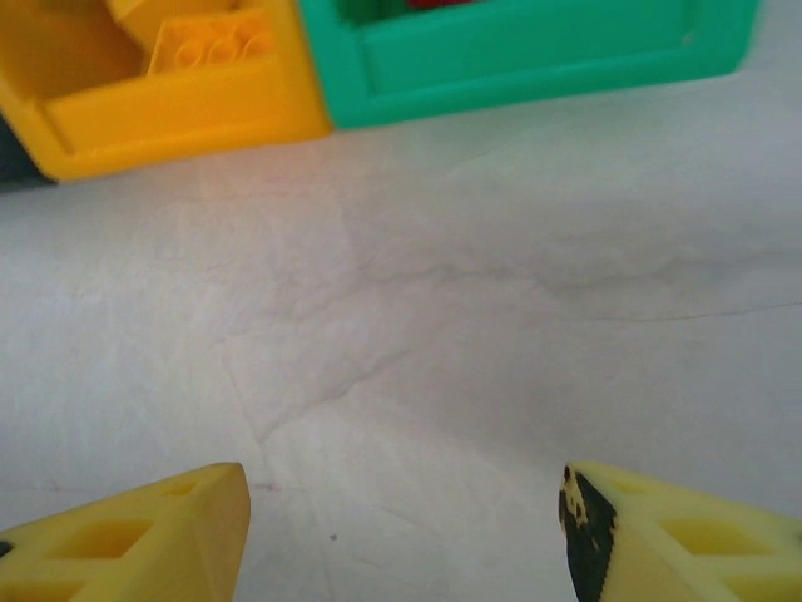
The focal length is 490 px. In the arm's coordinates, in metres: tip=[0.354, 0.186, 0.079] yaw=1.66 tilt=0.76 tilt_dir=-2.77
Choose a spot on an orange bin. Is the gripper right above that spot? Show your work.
Orange bin: at (157, 93)
Going straight down, the gripper lands at: (456, 468)
Gap right in the image ≈ -0.090 m
Gap up in the image ≈ 0.124 m
Image right, in the arm's axes = (cos(yaw), sin(yaw)) = (cos(1.66), sin(1.66)) = (-0.089, 0.996)
Image up, in the arm's axes = (-sin(yaw), cos(yaw)) = (-0.996, -0.089)
Move = gap right × image right + gap up × image up = -0.090 × (-0.089, 0.996) + 0.124 × (-0.996, -0.089) = (-0.115, -0.101) m
Goal = tip + move = (0.354, 0.186) + (-0.115, -0.101) = (0.239, 0.085) m
Distance to move = √((-0.115)² + (-0.101)²) = 0.153 m
Lined up (within 0.02 m)? 0.153 ≥ 0.02, so no
